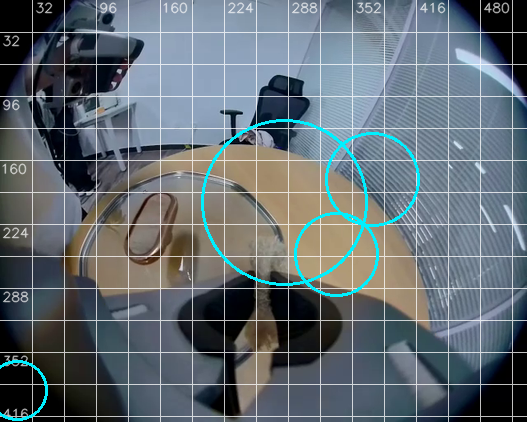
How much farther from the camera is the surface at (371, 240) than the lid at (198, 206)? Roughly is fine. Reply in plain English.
Just about 85 millimetres.
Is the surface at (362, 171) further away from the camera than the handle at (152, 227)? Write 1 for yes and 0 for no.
1
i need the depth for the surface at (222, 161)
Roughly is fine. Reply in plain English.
Roughly 305 millimetres.
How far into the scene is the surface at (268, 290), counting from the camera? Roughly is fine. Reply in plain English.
I'd estimate 98 millimetres.
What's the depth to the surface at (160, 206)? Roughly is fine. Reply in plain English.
101 millimetres or so.
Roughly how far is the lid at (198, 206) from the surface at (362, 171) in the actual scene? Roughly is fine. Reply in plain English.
Somewhere around 854 millimetres.
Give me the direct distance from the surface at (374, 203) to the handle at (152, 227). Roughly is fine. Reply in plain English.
The distance is about 714 millimetres.
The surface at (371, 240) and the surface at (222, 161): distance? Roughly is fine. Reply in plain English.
Around 461 millimetres.
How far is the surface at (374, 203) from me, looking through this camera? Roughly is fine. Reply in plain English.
Depth: 465 millimetres.
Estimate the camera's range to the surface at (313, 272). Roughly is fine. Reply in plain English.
I'd say 180 millimetres.
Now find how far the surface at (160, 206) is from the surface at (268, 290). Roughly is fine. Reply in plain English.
~129 millimetres
